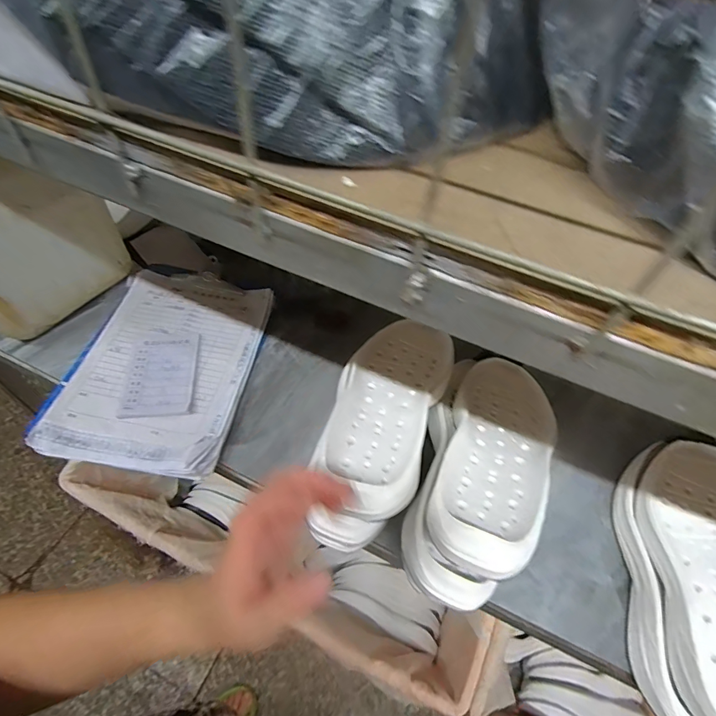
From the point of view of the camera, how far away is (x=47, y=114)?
0.18 m

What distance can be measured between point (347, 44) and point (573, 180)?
109 mm

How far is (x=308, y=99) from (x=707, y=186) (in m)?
0.14

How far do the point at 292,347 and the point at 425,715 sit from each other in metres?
1.12

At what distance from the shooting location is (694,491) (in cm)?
46.7

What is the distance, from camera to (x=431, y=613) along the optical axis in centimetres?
105.7

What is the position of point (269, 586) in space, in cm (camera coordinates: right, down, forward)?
(-5.1, 13.2, 24.0)

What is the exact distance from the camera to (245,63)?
0.14m

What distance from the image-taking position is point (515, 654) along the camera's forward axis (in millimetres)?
1025

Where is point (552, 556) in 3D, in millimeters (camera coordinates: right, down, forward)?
(216, 221, 462)

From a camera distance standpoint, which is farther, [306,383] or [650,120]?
[306,383]

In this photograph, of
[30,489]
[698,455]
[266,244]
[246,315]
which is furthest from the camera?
[30,489]

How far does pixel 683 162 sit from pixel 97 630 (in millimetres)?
408

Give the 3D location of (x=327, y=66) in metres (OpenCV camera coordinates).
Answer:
(-0.011, -0.100, 0.142)

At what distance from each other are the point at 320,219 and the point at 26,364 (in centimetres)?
60.5

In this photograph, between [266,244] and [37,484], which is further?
[37,484]

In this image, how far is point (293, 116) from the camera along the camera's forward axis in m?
0.15

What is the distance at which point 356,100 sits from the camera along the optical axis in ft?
0.50

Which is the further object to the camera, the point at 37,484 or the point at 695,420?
the point at 37,484

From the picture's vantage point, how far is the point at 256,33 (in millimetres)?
135

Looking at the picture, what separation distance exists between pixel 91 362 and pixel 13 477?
1307 mm

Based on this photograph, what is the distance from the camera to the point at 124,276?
0.67 m

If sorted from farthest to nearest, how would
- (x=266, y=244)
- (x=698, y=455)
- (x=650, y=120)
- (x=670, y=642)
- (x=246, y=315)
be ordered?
(x=246, y=315)
(x=698, y=455)
(x=670, y=642)
(x=266, y=244)
(x=650, y=120)
